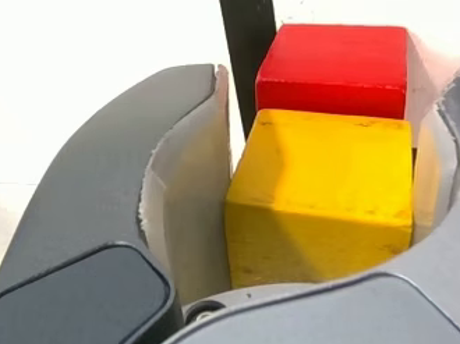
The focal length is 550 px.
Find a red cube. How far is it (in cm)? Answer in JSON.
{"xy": [335, 70], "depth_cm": 14.6}
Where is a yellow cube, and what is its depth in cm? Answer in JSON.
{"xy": [321, 194], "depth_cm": 11.5}
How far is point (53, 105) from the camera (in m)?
0.23
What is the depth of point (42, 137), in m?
0.24
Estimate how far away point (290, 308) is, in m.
0.06
